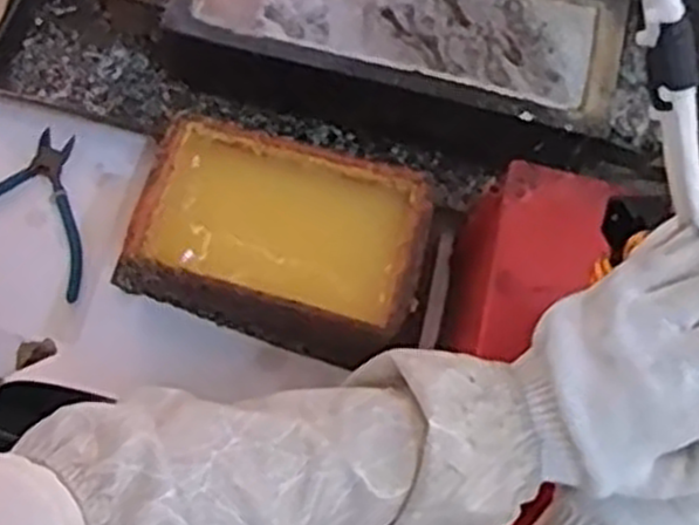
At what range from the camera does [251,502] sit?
413 millimetres

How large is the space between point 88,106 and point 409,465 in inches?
17.22

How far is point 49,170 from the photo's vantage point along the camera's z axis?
71.7 cm

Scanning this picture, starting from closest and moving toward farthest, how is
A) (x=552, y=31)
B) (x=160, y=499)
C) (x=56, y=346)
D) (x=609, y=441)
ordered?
(x=160, y=499), (x=609, y=441), (x=56, y=346), (x=552, y=31)

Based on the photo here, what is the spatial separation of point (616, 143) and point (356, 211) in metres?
0.195

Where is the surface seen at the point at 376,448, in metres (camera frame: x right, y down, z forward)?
(0.012, 0.086, 0.443)

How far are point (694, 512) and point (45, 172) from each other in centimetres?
51.0

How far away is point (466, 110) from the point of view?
29.14 inches

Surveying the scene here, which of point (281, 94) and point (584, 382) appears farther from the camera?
point (281, 94)

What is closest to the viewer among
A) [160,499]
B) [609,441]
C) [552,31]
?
[160,499]

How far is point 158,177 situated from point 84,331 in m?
0.128

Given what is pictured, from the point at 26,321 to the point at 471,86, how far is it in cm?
37.4

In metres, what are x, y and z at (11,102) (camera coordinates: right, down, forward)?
(-0.278, -0.132, 0.728)

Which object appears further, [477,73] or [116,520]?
[477,73]

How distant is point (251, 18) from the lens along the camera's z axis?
0.709 metres

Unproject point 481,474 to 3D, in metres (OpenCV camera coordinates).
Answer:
(0.059, 0.096, 0.441)

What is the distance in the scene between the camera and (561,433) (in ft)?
1.513

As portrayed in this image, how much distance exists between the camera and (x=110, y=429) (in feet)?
1.279

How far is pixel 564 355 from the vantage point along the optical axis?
455mm

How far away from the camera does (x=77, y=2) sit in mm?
788

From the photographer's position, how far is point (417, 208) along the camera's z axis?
68.4cm

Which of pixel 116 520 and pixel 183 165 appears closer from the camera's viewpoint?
pixel 116 520

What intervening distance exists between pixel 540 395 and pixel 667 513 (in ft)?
0.255
